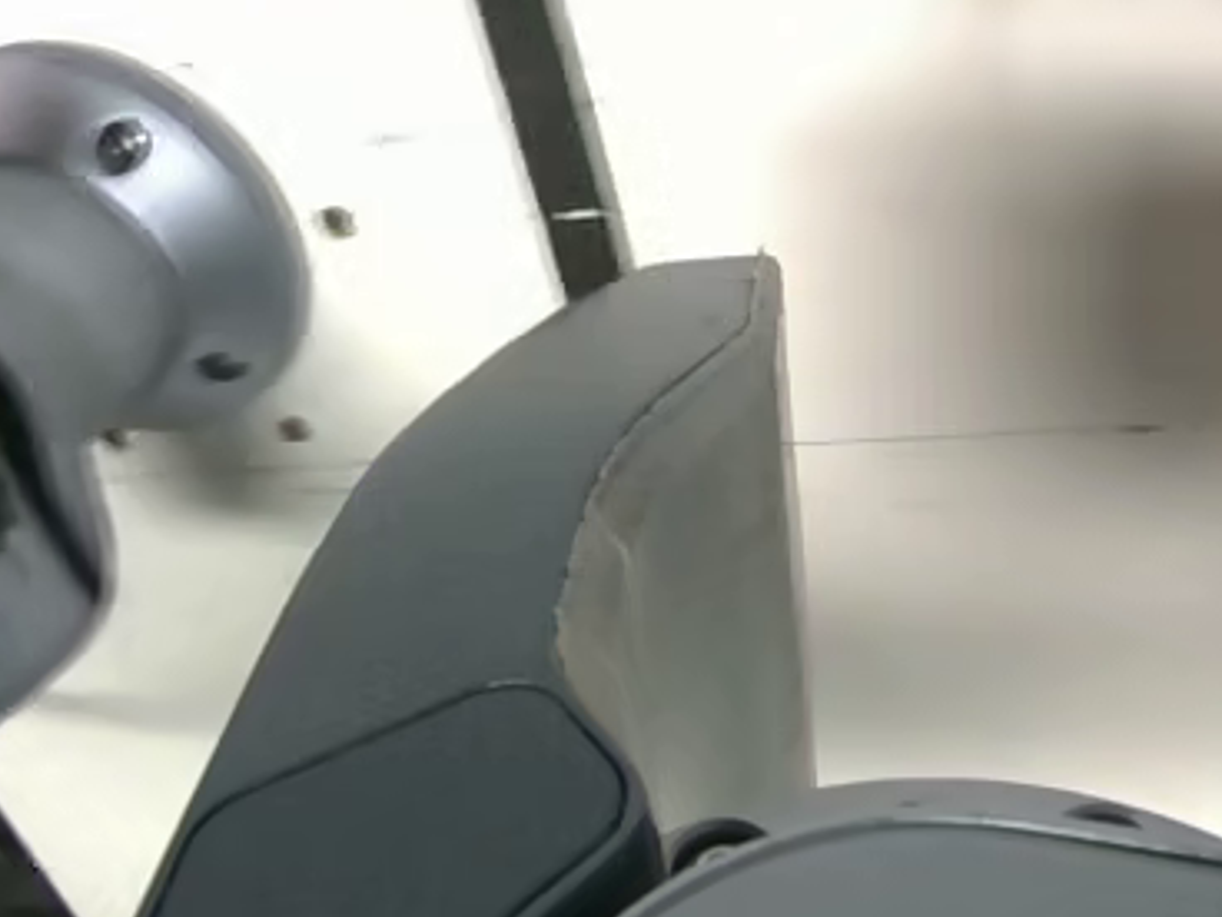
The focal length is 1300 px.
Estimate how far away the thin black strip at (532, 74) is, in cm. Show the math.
True size ≈ 1.9 cm
Opposite edges: (498, 84), (578, 62)
Apparent size = √((578 − 498)² + (84 − 62)²) = 83 px
Distance from the camera = focal length × true size / apparent size = 1300 × 1.9 / 83 = 29.8 cm
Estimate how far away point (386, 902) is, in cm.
6.4
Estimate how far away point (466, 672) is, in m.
0.076
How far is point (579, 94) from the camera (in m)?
0.291
